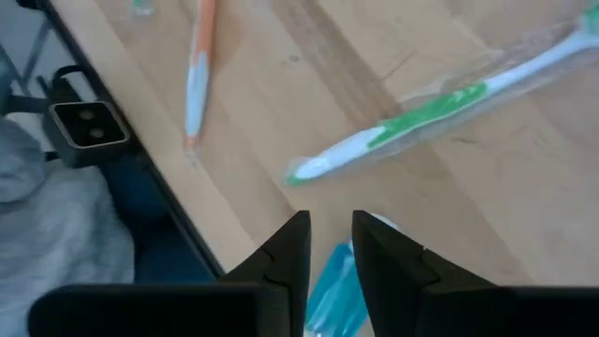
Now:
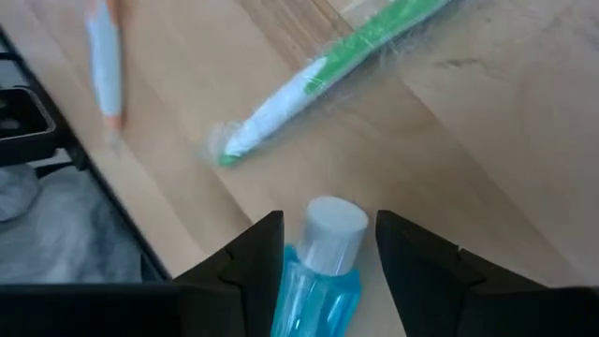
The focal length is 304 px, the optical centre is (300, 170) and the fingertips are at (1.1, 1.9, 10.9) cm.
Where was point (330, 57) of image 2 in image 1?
[388, 127]
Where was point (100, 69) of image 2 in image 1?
[192, 102]
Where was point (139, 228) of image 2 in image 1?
[194, 224]
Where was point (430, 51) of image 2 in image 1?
[450, 131]
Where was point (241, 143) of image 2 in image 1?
[311, 172]
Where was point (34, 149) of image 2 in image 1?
[112, 153]
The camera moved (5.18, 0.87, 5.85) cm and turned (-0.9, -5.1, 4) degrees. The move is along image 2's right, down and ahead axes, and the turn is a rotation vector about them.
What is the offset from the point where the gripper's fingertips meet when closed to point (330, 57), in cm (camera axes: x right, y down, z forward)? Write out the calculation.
Same point in image 1: (388, 127)
Lens distortion: small
Without the rotation = (388, 127) rotated by (0.9, 5.1, -4) degrees = (415, 114)
Parallax in x = 415 − 330 = 85 px
Pixels from centre = 415 − 300 = 115 px
Depth = (focal length × move right − pixels from centre × move ahead) ÷ parallax = (304 × 5.18 − 115 × 5.85) ÷ 85 = (1574.72 − 672.75) ÷ 85 = 901.97 ÷ 85 = 10.6 cm
Right of the camera = (x − centre x) × depth ÷ focal length = (330 − 300) × 10.6 ÷ 304 = 1.0 cm
Down from the camera = (y − centre y) × depth ÷ focal length = (57 − 170) × 10.6 ÷ 304 = -3.9 cm
From the fingertips = (right, down, depth) − fingertips = (1.0, -3.9, 10.6) − (1.1, 1.9, 10.9) = (-0.1, -5.8, -0.3) cm
Between the fingers? no
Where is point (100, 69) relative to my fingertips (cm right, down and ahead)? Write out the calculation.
Same point in image 1: (192, 102)
Lens distortion: small
Without the rotation = (192, 102) rotated by (0.9, 5.1, -4) degrees = (217, 106)
Parallax in x = 217 − 100 = 117 px
Pixels from centre = 217 − 300 = -83 px
Depth = (focal length × move right − pixels from centre × move ahead) ÷ parallax = (304 × 5.18 − (-83) × 5.85) ÷ 117 = (1574.72 − (-485.55)) ÷ 117 = 2060.27 ÷ 117 = 17.6 cm
Right of the camera = (x − centre x) × depth ÷ focal length = (100 − 300) × 17.6 ÷ 304 = -11.6 cm
Down from the camera = (y − centre y) × depth ÷ focal length = (69 − 170) × 17.6 ÷ 304 = -5.8 cm
From the fingertips = (right, down, depth) − fingertips = (-11.6, -5.8, 17.6) − (1.1, 1.9, 10.9) = (-12.7, -7.7, 6.7) cm
Between the fingers? no
